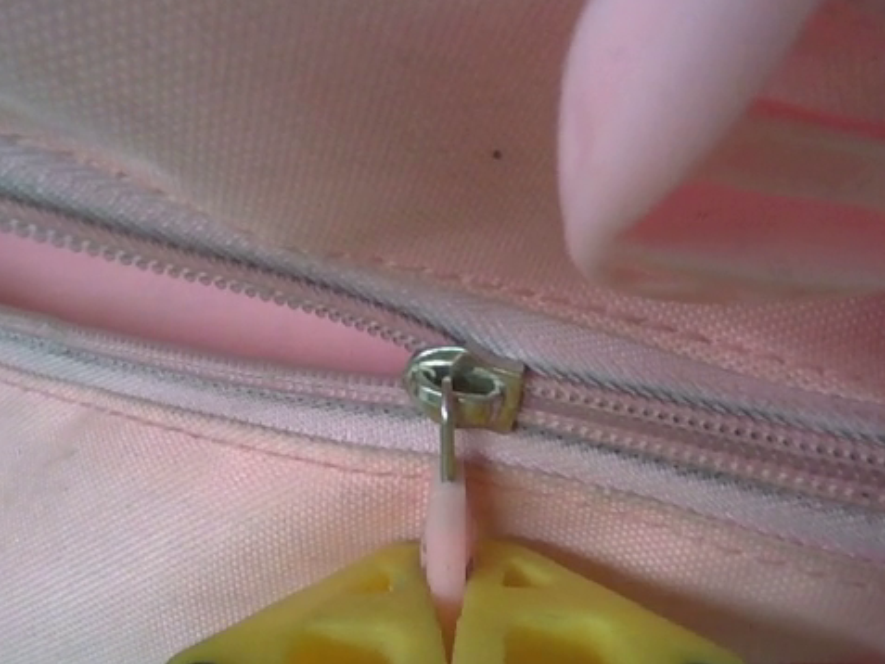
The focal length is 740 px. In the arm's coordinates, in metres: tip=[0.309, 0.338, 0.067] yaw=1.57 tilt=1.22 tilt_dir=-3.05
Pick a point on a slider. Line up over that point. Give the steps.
Slider: pixel (462, 381)
Spot straight below the gripper: (449, 589)
Error right in the picture ~ 0.008 m
Error up in the picture ~ 0.016 m
Picture right, in the arm's axes = (cos(yaw), sin(yaw)) = (cos(1.57), sin(1.57)) = (0.001, 1.000)
Picture up, in the arm's axes = (-sin(yaw), cos(yaw)) = (-1.000, 0.001)
Move = error right * picture right + error up * picture up = 0.008 * (0.001, 1.000) + 0.016 * (-1.000, 0.001) = (-0.016, 0.008) m
New position = tip + move = (0.309, 0.338) + (-0.016, 0.008) = (0.293, 0.346) m
Distance to move = sqrt((-0.016)**2 + 0.008**2) = 0.018 m
Lined up to begin with (within 0.02 m)? 0.018 < 0.02, so yes
